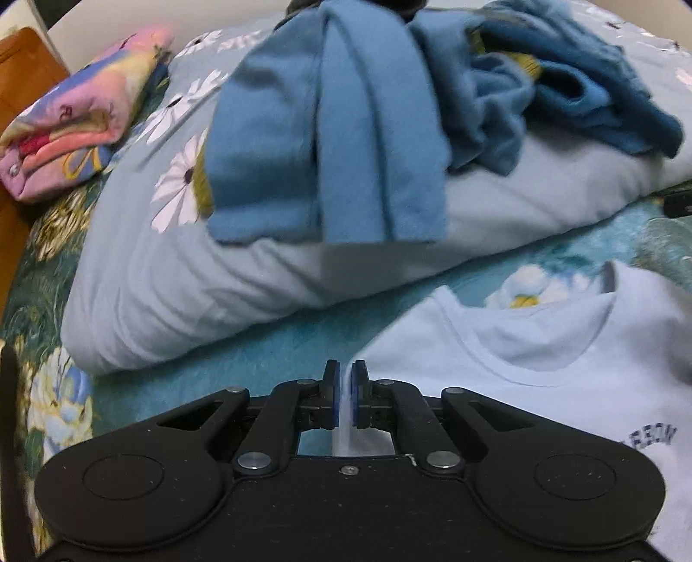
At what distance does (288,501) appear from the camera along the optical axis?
4.8 centimetres

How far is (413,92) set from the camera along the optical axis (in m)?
0.158

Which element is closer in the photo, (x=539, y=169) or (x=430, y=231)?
(x=430, y=231)

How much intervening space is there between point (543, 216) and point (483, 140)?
76mm

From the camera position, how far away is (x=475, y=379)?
185 mm

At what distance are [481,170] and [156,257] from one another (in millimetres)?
272

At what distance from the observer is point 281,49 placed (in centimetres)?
17.3

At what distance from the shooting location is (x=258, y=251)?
215 millimetres

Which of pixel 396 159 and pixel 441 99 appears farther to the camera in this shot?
pixel 441 99

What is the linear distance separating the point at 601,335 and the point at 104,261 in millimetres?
428

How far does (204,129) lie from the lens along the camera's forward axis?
13.60 inches

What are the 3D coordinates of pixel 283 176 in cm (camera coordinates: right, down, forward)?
(-4.3, -7.1, 19.3)

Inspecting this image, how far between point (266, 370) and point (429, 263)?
14.9 cm

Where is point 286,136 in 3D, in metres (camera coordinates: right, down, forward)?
(-0.040, -0.094, 0.180)

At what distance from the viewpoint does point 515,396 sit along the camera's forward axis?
18.1 cm

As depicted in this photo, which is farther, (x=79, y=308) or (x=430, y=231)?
(x=79, y=308)

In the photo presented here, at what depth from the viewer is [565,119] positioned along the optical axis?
226 mm

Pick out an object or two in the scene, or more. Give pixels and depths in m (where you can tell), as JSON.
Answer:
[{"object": "teal flowered bedspread", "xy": [276, 341], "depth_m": 0.252}, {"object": "folded pink blanket", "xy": [73, 121]}, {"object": "pale blue T-shirt", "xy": [540, 350], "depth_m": 0.190}]
